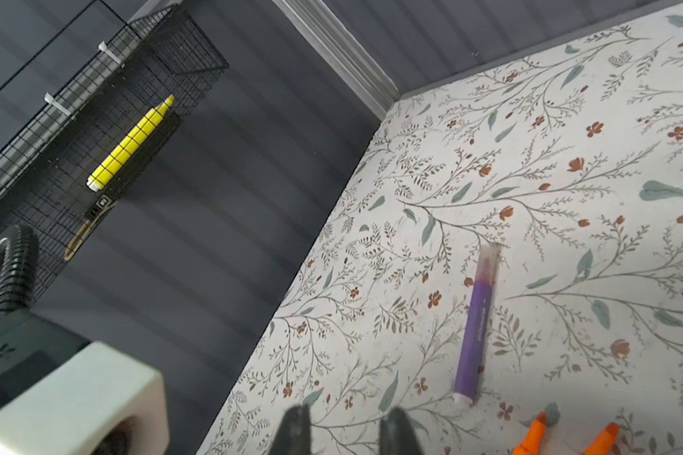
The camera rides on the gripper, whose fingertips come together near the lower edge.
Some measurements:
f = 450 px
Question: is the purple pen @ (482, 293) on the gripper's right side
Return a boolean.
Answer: True

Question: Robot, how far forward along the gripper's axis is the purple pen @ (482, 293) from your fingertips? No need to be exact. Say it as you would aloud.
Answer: Twenty-four centimetres.

